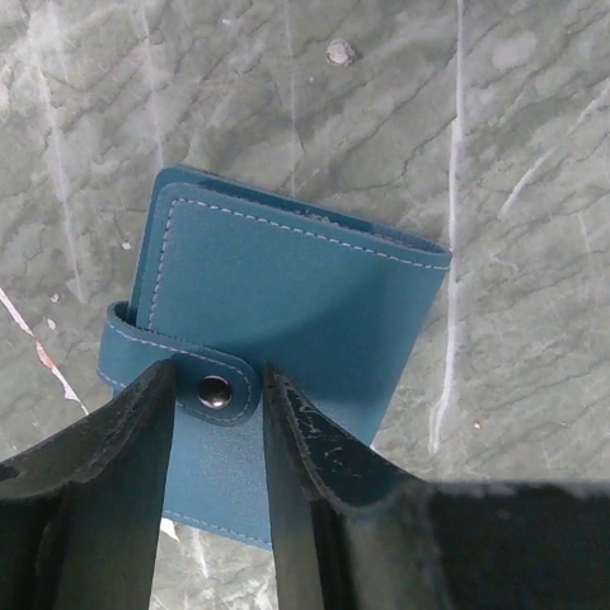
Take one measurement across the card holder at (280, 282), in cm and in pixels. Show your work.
Physical size ≈ 8.1 cm
Edge pixels: (109, 309), (386, 411)
Size in pixels = √((386 - 109)² + (411 - 309)²) = 295 px
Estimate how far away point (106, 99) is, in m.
0.141
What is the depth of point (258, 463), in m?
0.155
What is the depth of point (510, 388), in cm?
16.3
